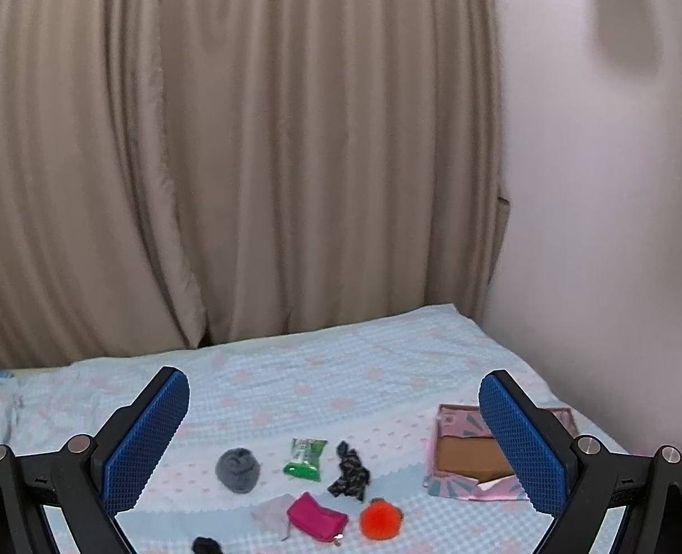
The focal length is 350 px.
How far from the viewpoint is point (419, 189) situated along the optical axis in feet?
3.49

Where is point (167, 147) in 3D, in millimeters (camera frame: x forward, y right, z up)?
(813, -475, 356)

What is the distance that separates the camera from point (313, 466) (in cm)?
64.0

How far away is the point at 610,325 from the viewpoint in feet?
2.32

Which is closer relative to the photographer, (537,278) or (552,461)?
(552,461)

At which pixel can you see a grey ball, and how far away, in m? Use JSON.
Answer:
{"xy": [236, 469], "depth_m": 0.596}

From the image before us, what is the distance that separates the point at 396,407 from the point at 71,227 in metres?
1.03

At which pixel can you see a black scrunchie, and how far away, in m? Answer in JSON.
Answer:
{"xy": [348, 472], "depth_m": 0.626}

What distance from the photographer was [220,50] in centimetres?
76.6

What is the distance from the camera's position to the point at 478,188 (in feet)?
3.65

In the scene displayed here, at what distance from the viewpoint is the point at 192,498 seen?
0.56 meters

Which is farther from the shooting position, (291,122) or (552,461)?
(291,122)

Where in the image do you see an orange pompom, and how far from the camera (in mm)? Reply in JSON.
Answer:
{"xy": [381, 518], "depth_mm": 510}

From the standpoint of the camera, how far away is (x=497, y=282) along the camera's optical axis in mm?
1191

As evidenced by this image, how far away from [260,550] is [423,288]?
1.00 m

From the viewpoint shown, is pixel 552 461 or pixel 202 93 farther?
pixel 202 93

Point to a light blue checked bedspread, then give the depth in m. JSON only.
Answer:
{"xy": [364, 378], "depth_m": 0.905}

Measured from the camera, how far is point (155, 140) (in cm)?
75.3

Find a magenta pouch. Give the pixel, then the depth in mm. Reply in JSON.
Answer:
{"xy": [315, 516], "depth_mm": 517}

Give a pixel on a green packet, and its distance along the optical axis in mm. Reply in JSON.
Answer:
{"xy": [304, 456], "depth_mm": 663}

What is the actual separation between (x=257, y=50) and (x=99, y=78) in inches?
17.36

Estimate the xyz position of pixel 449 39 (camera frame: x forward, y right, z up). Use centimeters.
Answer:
(86.0, 34.4, 74.7)

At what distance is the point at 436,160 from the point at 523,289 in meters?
0.52
